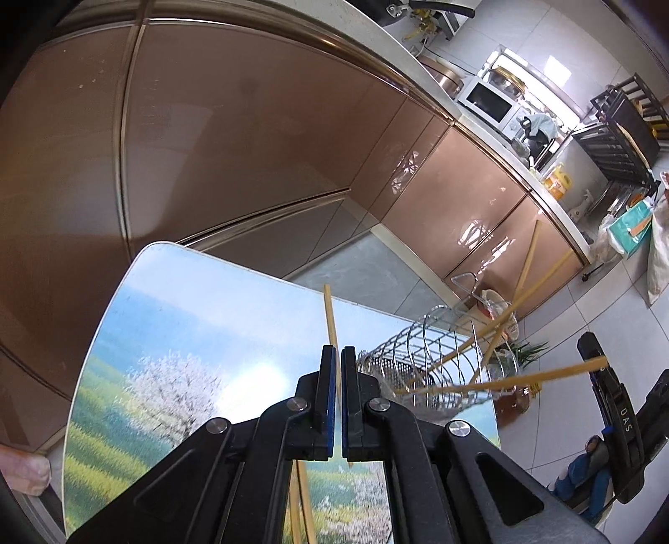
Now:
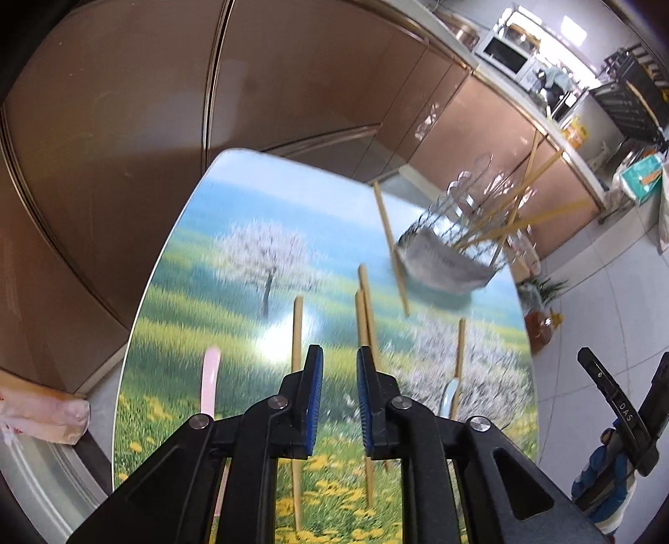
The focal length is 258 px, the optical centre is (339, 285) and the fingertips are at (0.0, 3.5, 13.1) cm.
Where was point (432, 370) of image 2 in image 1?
[377, 516]
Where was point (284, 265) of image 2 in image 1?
[202, 416]
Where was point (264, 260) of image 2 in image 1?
[180, 410]
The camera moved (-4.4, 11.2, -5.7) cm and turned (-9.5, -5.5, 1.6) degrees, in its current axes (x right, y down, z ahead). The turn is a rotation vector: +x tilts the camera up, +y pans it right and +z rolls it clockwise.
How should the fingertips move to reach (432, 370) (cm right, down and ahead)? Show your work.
Match in image 1: (377, 516)
Lens distortion: too large to triangulate
Depth ~ 28.3 cm
Right of the camera ~ 11.1 cm
Down from the camera ~ 10.1 cm
From the fingertips = (right, down, depth) - fingertips = (11.1, 10.1, 28.3) - (0.0, 3.5, 13.1) = (11.1, 6.6, 15.2) cm
Would closing now pinch that exact spot? no
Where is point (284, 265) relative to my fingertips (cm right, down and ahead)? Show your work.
Match in image 1: (202, 416)
Lens distortion: too large to triangulate
Depth ~ 27.7 cm
Right of the camera = (x - centre x) * depth / focal length = (284 - 339) * 27.7 / 258 = -5.9 cm
Down from the camera = (y - centre y) * depth / focal length = (265 - 285) * 27.7 / 258 = -2.1 cm
From the fingertips = (right, down, depth) - fingertips = (-5.9, -2.1, 27.7) - (0.0, 3.5, 13.1) = (-5.9, -5.6, 14.6) cm
Would closing now pinch that exact spot? no
